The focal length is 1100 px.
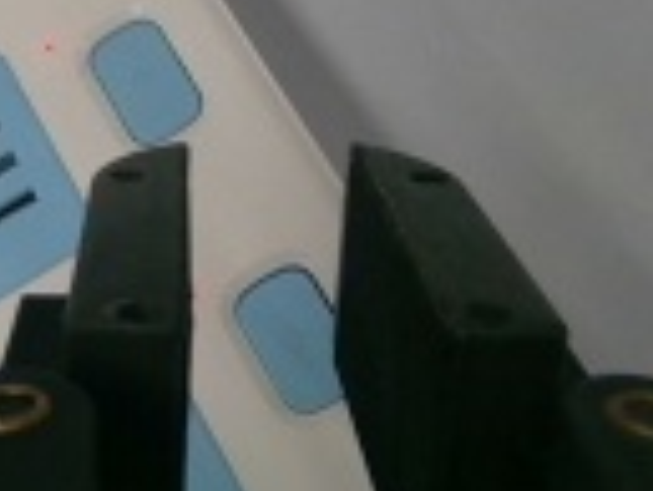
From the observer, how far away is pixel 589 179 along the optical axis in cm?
17.3

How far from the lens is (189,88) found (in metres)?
0.150

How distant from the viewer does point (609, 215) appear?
0.564 feet

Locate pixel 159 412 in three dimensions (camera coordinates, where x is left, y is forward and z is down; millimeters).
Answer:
(11, 75, 11)

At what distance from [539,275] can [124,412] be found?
0.349ft

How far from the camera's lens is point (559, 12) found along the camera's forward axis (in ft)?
0.586

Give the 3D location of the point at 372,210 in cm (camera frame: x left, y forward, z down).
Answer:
(-0.3, 9.4, -0.3)

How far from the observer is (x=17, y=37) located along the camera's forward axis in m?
0.153

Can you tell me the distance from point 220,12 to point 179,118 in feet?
0.054

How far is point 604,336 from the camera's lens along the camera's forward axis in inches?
6.63

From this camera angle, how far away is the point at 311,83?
0.588ft

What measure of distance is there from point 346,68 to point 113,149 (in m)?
0.047

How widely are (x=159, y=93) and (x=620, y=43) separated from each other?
0.243ft

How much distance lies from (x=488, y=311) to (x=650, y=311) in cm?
9.8

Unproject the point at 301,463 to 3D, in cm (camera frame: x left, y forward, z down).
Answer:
(0.4, 13.8, 2.6)

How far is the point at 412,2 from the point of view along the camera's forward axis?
7.12 inches

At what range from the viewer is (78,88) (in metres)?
0.151

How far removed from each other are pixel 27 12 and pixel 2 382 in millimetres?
96
